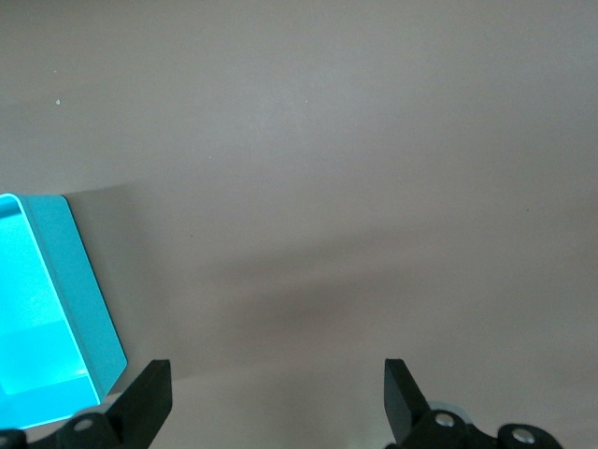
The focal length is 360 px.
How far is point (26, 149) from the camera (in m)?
0.542
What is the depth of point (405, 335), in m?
0.592
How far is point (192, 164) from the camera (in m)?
0.543
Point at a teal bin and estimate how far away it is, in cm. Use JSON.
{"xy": [63, 360], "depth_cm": 60.9}
